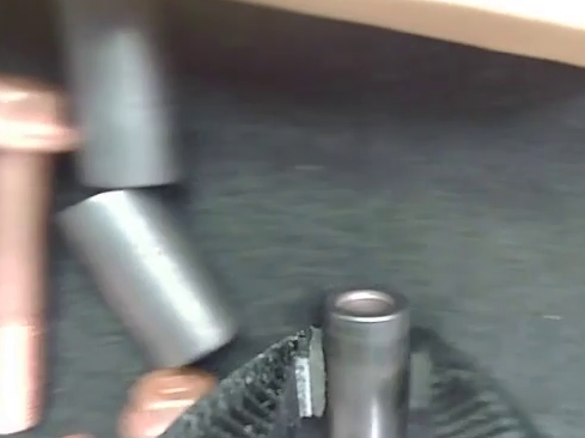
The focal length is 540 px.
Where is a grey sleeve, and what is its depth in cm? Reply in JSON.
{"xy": [365, 377], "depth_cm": 10.7}
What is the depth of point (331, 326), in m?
0.107
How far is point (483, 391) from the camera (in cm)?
10.2
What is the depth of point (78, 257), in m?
0.116
